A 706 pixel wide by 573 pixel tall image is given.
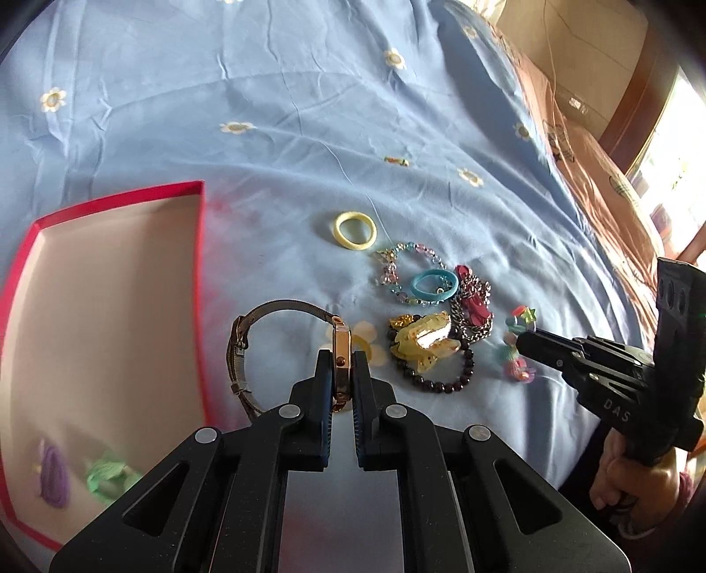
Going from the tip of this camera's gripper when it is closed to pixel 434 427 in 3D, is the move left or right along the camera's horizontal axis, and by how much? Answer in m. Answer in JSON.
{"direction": "right", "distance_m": 0.030}

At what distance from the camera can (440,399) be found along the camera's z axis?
161 millimetres

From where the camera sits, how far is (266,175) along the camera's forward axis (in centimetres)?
23.6

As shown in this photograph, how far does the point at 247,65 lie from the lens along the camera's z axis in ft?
0.960

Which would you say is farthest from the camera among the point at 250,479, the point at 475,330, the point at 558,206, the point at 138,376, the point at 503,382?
the point at 558,206

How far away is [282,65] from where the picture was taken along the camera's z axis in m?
0.313

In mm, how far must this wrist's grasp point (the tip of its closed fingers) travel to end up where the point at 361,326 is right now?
59

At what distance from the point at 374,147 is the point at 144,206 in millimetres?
284

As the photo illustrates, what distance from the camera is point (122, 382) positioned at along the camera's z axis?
4.94 inches

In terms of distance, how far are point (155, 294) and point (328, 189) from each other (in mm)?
175

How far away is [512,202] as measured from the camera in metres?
0.322

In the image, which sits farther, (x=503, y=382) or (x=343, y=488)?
(x=503, y=382)

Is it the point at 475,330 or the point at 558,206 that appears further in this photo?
the point at 558,206

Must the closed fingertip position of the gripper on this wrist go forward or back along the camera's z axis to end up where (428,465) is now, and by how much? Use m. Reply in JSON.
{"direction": "back", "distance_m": 0.075}

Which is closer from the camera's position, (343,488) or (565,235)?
(343,488)

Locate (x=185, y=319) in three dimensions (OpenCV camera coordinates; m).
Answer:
(-0.104, 0.019, 0.161)

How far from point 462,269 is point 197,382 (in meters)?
0.224

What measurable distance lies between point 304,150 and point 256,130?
8.0 centimetres

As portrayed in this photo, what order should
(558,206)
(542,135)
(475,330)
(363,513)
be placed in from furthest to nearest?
(542,135) → (558,206) → (475,330) → (363,513)

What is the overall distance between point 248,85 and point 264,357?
1.258 ft

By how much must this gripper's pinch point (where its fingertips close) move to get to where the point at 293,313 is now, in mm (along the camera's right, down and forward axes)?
(-31, -19, 51)

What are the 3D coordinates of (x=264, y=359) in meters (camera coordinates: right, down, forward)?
(-0.047, 0.043, 0.158)

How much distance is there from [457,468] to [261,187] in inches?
9.73

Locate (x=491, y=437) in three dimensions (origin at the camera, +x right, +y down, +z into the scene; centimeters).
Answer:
(4.5, 4.3, 6.3)

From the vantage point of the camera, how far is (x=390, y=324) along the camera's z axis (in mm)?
189

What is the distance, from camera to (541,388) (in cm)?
16.8

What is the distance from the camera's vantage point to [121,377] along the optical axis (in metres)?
0.127
